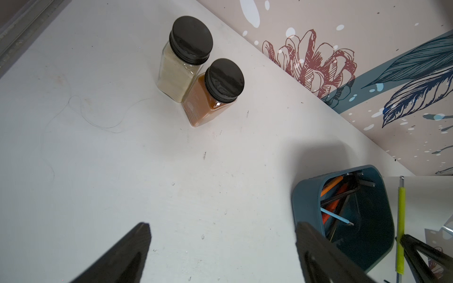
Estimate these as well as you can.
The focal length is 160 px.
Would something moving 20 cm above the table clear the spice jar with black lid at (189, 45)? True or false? True.
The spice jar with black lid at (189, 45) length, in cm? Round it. Looks like 10 cm.
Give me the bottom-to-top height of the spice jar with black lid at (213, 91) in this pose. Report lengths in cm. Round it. It's 11 cm tall.
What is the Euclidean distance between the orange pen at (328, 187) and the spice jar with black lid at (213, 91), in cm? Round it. I'd say 34 cm.
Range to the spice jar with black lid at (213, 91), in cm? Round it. 16 cm from the camera.
